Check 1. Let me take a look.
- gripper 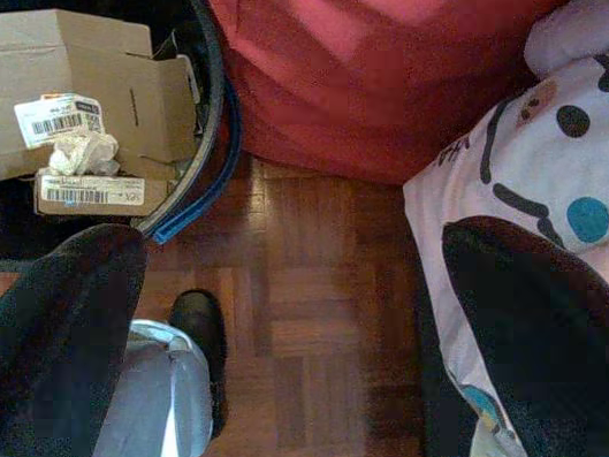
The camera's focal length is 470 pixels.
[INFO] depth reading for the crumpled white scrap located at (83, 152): 47 cm
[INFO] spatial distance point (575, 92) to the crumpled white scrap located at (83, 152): 44 cm
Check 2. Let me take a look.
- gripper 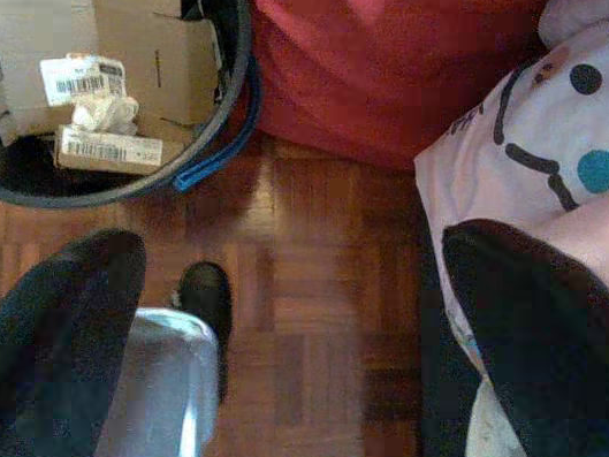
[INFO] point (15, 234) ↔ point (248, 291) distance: 33 cm
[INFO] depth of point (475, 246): 9 cm
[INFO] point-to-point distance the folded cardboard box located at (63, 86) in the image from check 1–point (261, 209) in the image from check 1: 29 cm
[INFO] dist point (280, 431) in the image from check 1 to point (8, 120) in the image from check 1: 50 cm
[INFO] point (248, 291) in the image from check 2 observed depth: 64 cm
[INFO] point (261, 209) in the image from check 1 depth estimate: 64 cm
